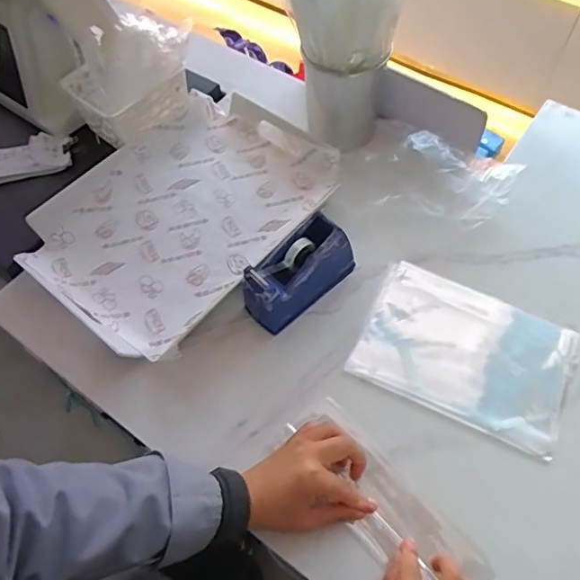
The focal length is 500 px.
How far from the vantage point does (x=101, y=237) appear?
0.664 m

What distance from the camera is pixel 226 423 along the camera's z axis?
537 millimetres

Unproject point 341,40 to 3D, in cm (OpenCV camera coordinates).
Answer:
(5.9, -28.6, 58.1)

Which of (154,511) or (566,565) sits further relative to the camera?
(566,565)

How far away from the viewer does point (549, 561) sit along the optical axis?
456mm

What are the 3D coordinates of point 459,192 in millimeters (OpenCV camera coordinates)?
(213, -122, 629)

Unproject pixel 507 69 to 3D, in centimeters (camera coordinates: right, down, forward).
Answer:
(78.8, -79.7, 181.7)

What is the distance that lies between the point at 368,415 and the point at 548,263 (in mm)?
305

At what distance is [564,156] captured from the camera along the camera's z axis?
0.698m

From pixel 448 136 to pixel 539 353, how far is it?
32.8 centimetres

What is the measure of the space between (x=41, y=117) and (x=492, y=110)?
1.298m

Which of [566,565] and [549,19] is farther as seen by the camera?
[549,19]

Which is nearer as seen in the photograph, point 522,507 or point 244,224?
point 522,507

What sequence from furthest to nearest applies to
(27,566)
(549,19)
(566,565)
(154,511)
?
1. (549,19)
2. (566,565)
3. (154,511)
4. (27,566)

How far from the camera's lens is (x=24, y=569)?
345mm

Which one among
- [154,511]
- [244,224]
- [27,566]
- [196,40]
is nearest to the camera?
[27,566]

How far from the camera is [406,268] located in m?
0.626

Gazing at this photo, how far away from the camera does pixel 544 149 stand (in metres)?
0.702

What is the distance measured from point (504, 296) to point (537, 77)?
155.1cm

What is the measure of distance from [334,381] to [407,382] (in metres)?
0.082

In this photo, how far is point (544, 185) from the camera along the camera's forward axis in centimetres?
67.0

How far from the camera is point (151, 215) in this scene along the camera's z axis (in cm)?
68.5

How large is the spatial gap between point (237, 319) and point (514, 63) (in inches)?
66.61
